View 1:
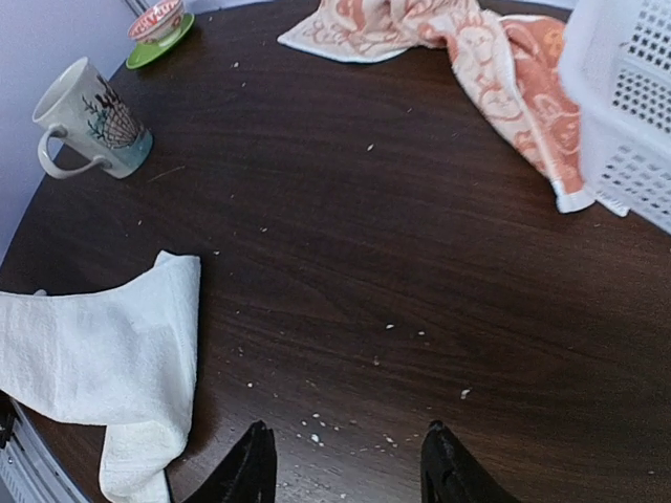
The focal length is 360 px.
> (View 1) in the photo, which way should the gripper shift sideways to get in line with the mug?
left
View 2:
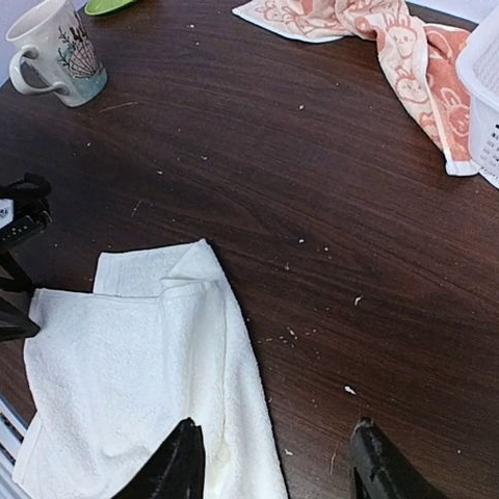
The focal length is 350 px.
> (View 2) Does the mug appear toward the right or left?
left
